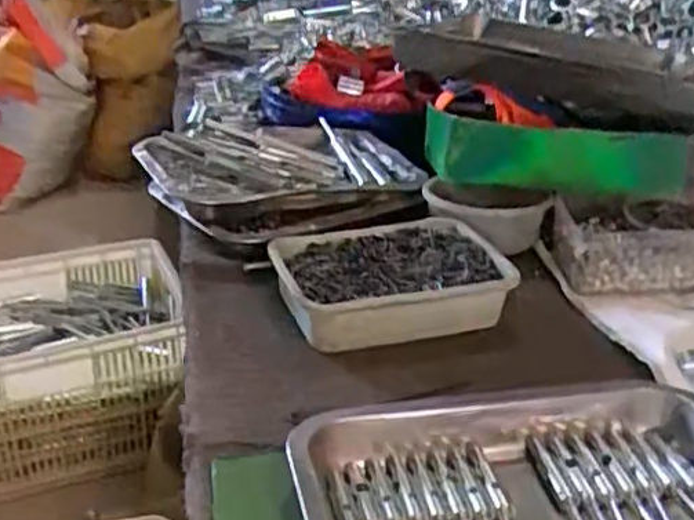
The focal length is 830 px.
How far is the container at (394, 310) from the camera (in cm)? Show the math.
Edge pixels: (283, 302), (518, 269)
Real size: about 19.5 cm
Apparent size = sqrt((518 - 283)^2 + (302 - 269)^2) = 237 px
Depth = focal length * real size / apparent size = 830 * 19.5 / 237 = 68.3 cm
